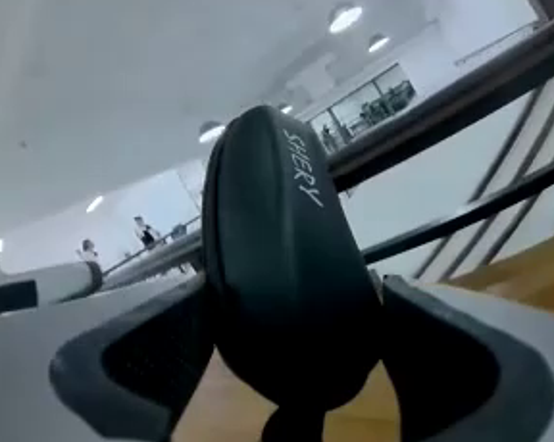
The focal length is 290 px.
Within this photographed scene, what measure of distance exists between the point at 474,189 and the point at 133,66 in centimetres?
403.0

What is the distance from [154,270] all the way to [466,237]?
1884 millimetres

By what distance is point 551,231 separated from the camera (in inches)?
57.04

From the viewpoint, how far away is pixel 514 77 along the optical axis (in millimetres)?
340

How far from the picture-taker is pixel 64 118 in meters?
3.43

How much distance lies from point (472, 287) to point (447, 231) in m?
0.14

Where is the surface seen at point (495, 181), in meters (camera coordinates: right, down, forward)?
(1.374, -0.174, 1.562)

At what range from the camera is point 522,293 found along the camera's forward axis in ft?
1.11

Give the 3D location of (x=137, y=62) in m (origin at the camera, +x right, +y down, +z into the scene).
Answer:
(-1.890, -1.962, 3.244)

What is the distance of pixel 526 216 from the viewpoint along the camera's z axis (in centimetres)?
153.3

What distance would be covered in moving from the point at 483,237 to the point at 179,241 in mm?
1854

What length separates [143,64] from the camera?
10.985 feet

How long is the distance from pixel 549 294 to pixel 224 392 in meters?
0.60

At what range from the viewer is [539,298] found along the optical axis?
1.013ft

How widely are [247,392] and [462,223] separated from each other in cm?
52.5

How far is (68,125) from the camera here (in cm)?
360.6

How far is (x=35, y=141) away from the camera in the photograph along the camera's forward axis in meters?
3.45

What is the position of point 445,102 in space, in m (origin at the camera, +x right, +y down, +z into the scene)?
(0.285, -0.185, 0.412)
